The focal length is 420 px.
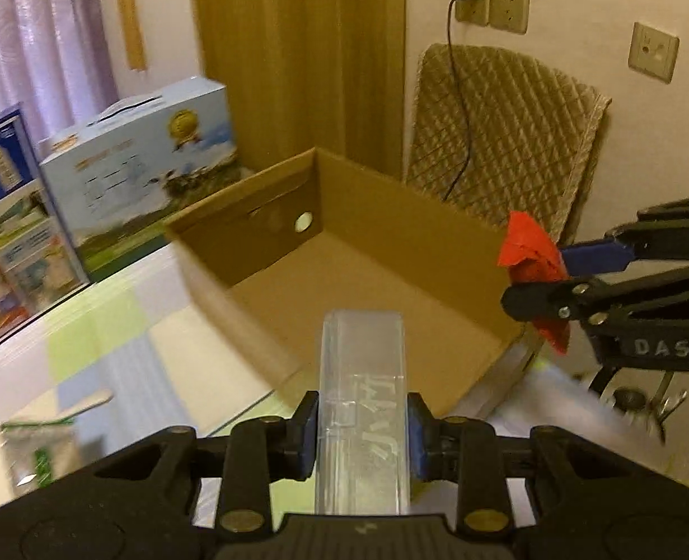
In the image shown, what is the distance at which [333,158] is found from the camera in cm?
47.4

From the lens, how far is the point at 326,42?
2.415 feet

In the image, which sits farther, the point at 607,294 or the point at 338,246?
the point at 338,246

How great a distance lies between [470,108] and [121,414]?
2.602 ft

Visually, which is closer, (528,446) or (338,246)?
(528,446)

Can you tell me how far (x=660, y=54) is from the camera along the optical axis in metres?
0.464

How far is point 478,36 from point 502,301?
77.0cm

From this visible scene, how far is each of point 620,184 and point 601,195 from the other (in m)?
0.051

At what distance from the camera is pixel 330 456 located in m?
0.122

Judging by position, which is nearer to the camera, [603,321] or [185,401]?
[603,321]

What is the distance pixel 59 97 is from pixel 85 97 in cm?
9.7

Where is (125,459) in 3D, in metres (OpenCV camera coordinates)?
(-0.049, 0.038, 0.076)

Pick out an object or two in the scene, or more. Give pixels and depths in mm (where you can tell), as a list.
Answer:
- open cardboard box (397, 256): 482 mm
- red packet (531, 256): 178 mm
- clear plastic case (360, 390)
- matt brown corrugated-cardboard box (369, 256): 530 mm
- checked tablecloth (89, 345): 446 mm

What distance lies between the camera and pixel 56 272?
0.479 m

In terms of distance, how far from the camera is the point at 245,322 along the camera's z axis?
1.008 ft

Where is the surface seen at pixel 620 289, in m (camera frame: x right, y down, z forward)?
(0.102, 0.002, 0.130)

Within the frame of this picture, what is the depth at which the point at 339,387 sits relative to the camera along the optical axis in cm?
13.4

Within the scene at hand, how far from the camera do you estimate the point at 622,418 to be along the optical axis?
0.331m
